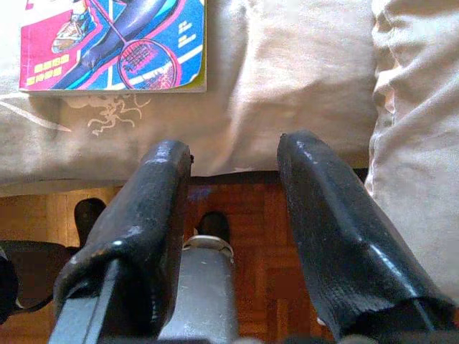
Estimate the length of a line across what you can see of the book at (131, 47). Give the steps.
True span ≈ 15.2 cm
Opposite edges: (21, 47), (204, 47)
Span in pixels = 204 - 21 = 183 px
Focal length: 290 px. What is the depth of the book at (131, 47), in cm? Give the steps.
Depth = focal length · true span / span in pixels = 290 · 15.2 / 183 = 24.1 cm
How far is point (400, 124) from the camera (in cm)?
18.7
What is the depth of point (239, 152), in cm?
25.5
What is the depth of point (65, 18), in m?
0.232
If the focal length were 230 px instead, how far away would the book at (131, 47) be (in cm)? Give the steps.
Depth = focal length · true span / span in pixels = 230 · 15.2 / 183 = 19.1 cm
